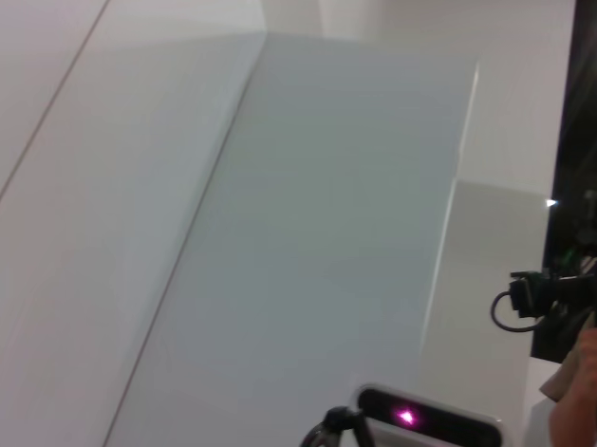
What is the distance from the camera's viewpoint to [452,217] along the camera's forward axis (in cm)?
208.6

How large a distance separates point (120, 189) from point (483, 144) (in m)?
1.766

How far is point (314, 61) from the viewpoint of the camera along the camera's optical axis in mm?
1029

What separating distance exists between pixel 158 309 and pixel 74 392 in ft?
0.606

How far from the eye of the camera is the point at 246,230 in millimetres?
886

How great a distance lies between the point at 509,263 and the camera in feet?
6.517

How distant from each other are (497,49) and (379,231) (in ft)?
5.830

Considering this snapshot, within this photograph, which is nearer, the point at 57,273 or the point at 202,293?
the point at 57,273

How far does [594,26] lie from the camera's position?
3.584 m

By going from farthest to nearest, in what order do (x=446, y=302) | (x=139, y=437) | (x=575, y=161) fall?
(x=575, y=161) → (x=446, y=302) → (x=139, y=437)

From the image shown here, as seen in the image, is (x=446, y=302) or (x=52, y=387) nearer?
(x=52, y=387)

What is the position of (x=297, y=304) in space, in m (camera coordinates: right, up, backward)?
(-0.001, -0.116, -0.829)

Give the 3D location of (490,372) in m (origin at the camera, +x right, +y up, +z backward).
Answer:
(0.601, -0.468, -1.836)

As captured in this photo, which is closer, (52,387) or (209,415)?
(52,387)

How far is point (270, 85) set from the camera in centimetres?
100.9

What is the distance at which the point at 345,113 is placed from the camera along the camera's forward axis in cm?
97.4

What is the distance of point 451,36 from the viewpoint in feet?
7.907

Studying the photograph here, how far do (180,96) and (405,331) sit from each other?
449 mm

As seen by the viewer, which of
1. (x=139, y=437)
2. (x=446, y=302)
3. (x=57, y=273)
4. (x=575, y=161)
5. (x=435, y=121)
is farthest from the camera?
(x=575, y=161)

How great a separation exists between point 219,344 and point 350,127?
0.411 metres

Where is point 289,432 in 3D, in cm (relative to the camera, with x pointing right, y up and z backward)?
(-1.2, -27.1, -75.2)

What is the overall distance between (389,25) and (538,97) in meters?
0.680

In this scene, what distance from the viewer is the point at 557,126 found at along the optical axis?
2.183 m
